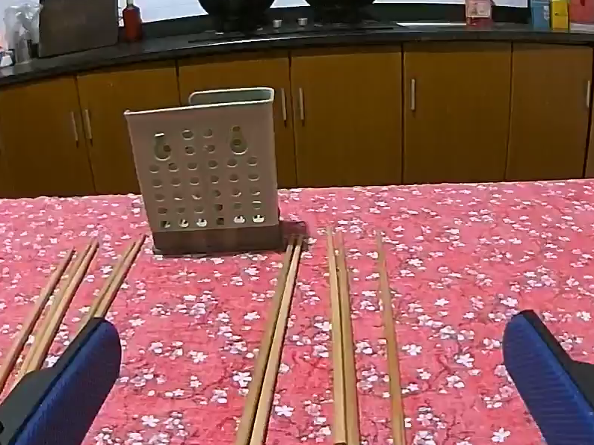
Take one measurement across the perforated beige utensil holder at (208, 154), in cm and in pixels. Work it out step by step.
Physical size ~ 13.0 cm
Edge pixels: (137, 175), (275, 168)
Size in pixels = sqrt((275 - 137)**2 + (175 - 168)**2) = 138 px
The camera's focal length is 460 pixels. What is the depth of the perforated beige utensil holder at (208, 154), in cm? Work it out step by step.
Depth = focal length * physical size / size in pixels = 460 * 13.0 / 138 = 43.3 cm
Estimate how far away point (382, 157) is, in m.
1.630
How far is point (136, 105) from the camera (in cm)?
150.7
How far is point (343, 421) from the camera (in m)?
0.236
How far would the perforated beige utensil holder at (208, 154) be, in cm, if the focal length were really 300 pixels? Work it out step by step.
Depth = focal length * physical size / size in pixels = 300 * 13.0 / 138 = 28.3 cm
